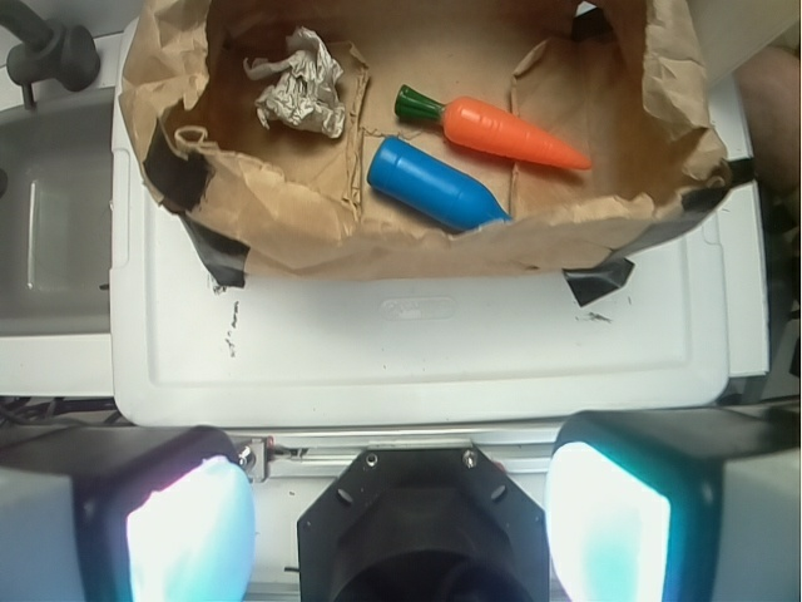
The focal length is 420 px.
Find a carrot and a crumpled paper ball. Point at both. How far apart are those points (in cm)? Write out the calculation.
Carrot: pixel (508, 129), depth ≈ 24.8 cm
Crumpled paper ball: pixel (300, 87), depth ≈ 24.2 cm
Offset across the image ≈ 12.8 cm
Depth offset = 24.8 − 24.2 = 0.6 cm
Total distance = √(offset across the image² + depth offset²) = √(12.8² + 0.6²) = 12.8 cm
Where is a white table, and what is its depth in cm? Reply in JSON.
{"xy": [414, 345], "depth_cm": 26.6}
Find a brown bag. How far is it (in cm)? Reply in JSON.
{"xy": [312, 232], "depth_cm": 14.2}
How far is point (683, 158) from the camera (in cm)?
16.9
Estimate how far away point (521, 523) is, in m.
0.24
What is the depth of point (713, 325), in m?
0.26
